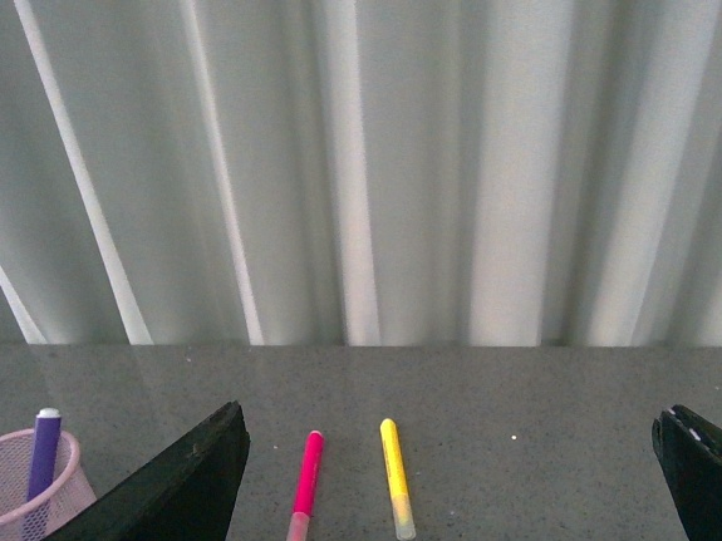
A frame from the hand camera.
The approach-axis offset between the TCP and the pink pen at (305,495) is 21.5cm.
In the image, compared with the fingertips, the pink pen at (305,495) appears lower.
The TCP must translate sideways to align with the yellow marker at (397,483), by 1.4cm to the left.
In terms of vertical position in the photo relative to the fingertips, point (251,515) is further down.
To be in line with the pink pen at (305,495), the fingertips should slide 9.3cm to the left.
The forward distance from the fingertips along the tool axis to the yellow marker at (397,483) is 22.7cm.
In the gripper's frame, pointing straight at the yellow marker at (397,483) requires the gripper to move down.
